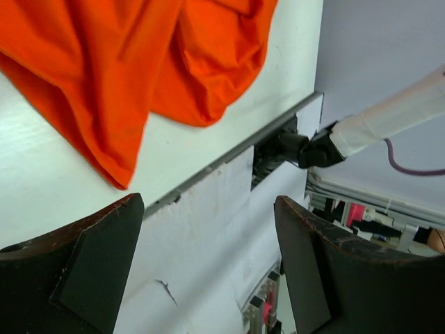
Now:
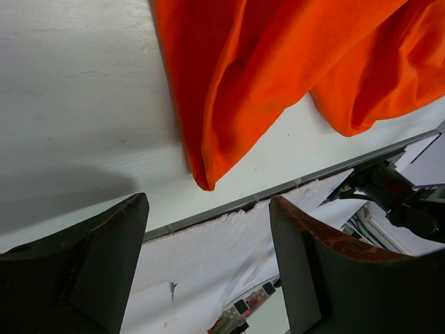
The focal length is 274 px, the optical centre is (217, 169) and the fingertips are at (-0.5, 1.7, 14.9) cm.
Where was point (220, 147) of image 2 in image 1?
[115, 163]
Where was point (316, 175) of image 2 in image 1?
[222, 160]
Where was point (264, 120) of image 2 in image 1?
[132, 139]
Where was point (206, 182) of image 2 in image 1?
[121, 185]
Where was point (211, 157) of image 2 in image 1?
[114, 170]
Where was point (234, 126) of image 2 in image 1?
[113, 149]
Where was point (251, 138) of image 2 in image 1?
[131, 152]
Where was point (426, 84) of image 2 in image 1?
[238, 77]
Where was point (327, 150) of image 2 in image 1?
[214, 140]
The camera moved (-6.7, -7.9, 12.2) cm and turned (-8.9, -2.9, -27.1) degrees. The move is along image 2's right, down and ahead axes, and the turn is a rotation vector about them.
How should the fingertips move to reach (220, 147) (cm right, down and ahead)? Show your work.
Same point in image 1: (115, 163)
Lens distortion: small
Corrected for the turn = (115, 163) rotated by (8.9, 2.9, 27.1) degrees = (151, 78)
Shift in x = 151 - 220 = -69 px
Pixels from centre = 151 - 217 = -66 px
Depth = (focal length · move right - pixels from centre · move ahead) / shift = (274 · (-6.7) - (-66) · 12.2) / (-69) = (-1835.8 - (-805.2)) / (-69) = -1030.6 / (-69) = 14.9 cm
Right of the camera = (x - centre x) · depth / focal length = (220 - 217) · 14.9 / 274 = 0.2 cm
Down from the camera = (y - centre y) · depth / focal length = (147 - 169) · 14.9 / 274 = -1.2 cm
Offset = (right, down, depth) - fingertips = (0.2, -1.2, 14.9) - (-0.5, 1.7, 14.9) = (0.7, -2.9, 0.0) cm
Would closing now pinch that exact spot? no
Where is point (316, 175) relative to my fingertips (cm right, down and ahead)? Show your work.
Same point in image 1: (222, 160)
Lens distortion: small
Corrected for the turn = (222, 160) rotated by (8.9, 2.9, 27.1) degrees = (249, 125)
Shift in x = 249 - 316 = -67 px
Pixels from centre = 249 - 217 = 32 px
Depth = (focal length · move right - pixels from centre · move ahead) / shift = (274 · (-6.7) - 32 · 12.2) / (-67) = (-1835.8 - 390.4) / (-67) = -2226.2 / (-67) = 33.2 cm
Right of the camera = (x - centre x) · depth / focal length = (316 - 217) · 33.2 / 274 = 12.0 cm
Down from the camera = (y - centre y) · depth / focal length = (175 - 169) · 33.2 / 274 = 0.7 cm
Offset = (right, down, depth) - fingertips = (12.0, 0.7, 33.2) - (-0.5, 1.7, 14.9) = (12.5, -1.0, 18.3) cm
Would closing now pinch that exact spot? no
